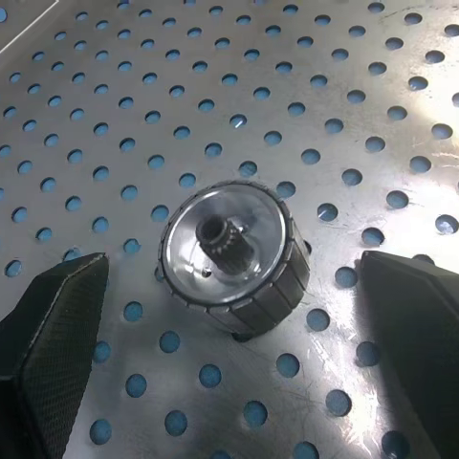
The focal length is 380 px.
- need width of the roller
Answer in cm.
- 3.3 centimeters
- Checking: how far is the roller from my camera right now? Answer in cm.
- 8.4 centimeters
